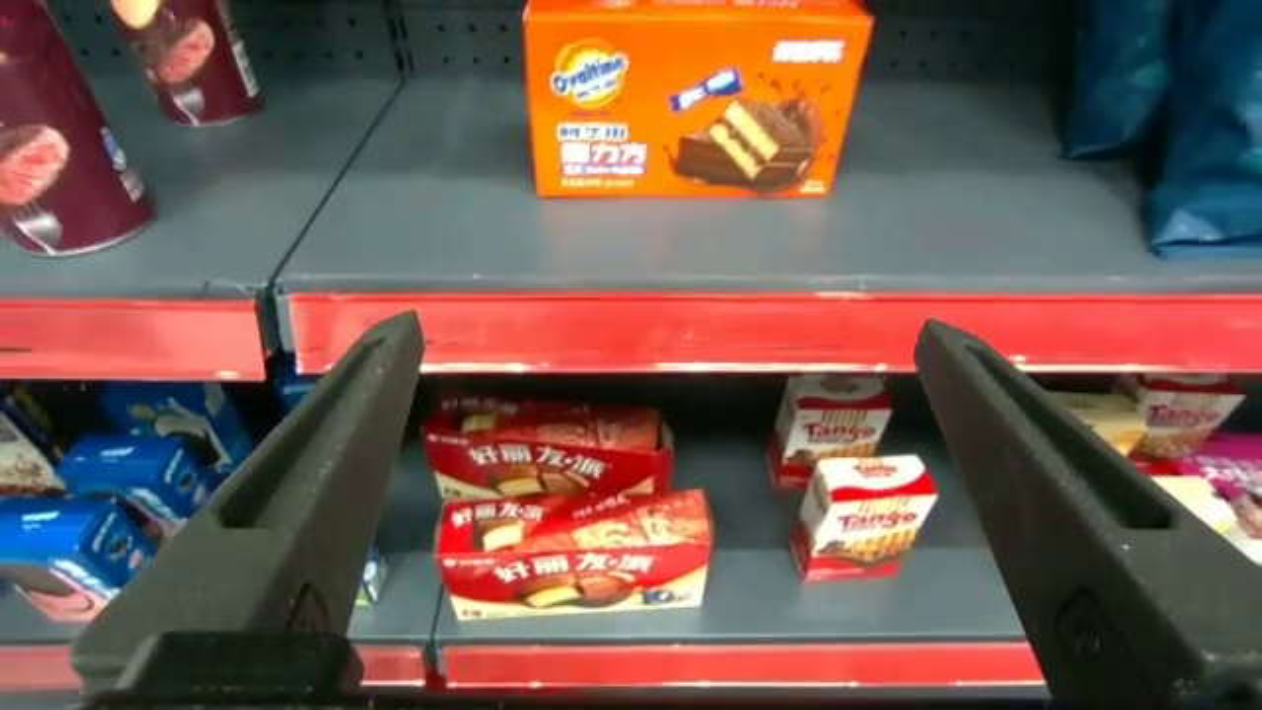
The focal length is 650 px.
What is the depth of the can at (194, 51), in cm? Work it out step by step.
True span: about 6.6 cm
Edge pixels: (144, 73), (236, 34)
Apparent span = sqrt((236 - 144)^2 + (73 - 34)^2) = 100 px
Distance from the camera = focal length * true span / apparent span = 650 * 6.6 / 100 = 42.9 cm
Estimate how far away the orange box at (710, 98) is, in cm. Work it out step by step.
True span: about 17.9 cm
Edge pixels: (529, 98), (854, 98)
Apparent span = 854 - 529 = 325 px
Distance from the camera = focal length * true span / apparent span = 650 * 17.9 / 325 = 35.8 cm
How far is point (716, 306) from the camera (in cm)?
32.9
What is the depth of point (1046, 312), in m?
0.34
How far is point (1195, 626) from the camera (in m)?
0.07
